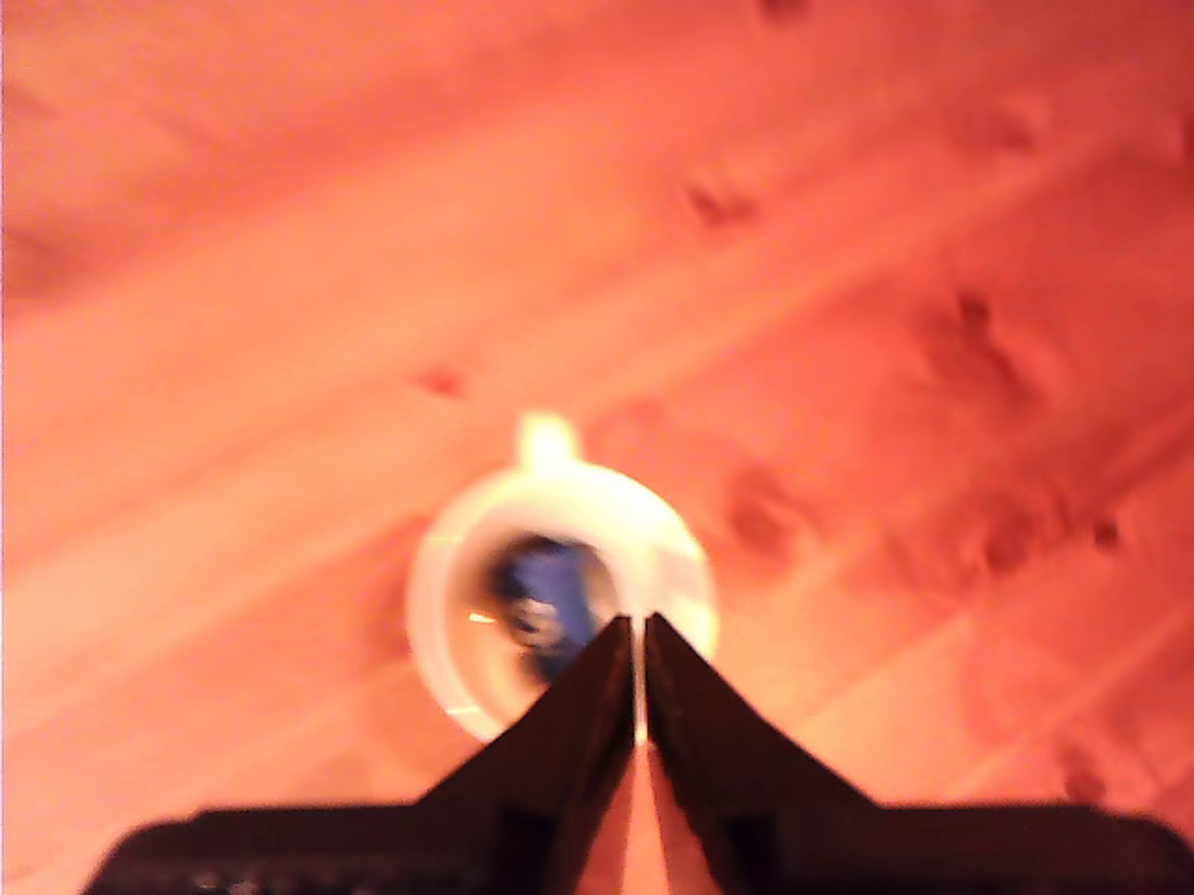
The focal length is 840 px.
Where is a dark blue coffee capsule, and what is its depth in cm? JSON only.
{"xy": [541, 573], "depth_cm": 28.4}
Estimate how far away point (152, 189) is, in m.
0.359
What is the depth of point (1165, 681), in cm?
34.0
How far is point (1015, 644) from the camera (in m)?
0.337
